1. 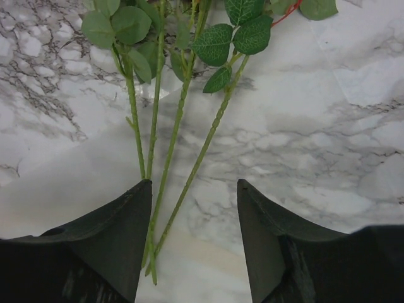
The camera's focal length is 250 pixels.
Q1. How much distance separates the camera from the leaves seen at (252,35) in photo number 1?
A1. Around 205 mm.

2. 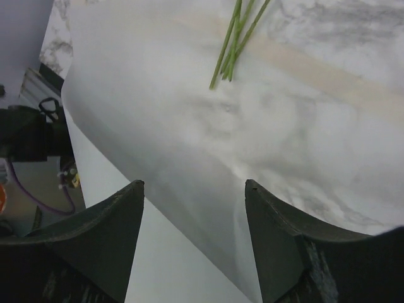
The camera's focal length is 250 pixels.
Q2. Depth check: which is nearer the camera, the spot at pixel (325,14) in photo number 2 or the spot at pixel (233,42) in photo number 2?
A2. The spot at pixel (325,14) in photo number 2.

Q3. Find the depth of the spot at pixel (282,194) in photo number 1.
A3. Around 257 mm.

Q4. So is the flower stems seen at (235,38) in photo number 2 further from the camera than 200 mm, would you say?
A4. Yes.

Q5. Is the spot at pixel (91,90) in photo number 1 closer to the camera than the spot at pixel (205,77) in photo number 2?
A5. Yes.

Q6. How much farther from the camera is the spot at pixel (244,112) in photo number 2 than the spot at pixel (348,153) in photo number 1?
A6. 67 mm.

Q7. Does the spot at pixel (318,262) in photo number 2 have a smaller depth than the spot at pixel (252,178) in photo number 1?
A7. Yes.

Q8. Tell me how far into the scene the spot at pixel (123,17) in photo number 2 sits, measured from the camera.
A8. Around 430 mm.

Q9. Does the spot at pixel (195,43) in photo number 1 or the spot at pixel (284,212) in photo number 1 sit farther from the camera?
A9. The spot at pixel (195,43) in photo number 1.

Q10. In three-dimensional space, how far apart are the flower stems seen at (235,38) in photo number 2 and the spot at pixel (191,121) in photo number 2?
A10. Around 123 mm.

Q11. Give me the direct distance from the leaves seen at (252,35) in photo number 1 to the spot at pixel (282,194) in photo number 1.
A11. Around 155 mm.

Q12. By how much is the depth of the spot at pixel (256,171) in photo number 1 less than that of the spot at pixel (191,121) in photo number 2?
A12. 94 mm.

